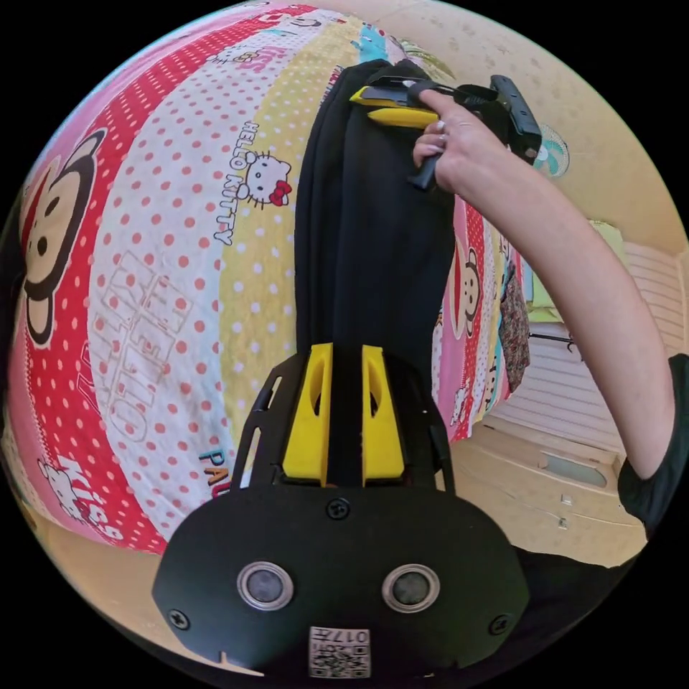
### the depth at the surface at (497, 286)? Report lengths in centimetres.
50.2 cm

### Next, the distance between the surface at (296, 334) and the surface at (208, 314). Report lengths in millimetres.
75 mm

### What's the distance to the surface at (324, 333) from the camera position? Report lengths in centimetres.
18.3 cm

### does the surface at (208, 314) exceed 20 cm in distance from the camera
no

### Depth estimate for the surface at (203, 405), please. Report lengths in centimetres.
13.5 cm

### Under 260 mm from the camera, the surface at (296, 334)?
yes

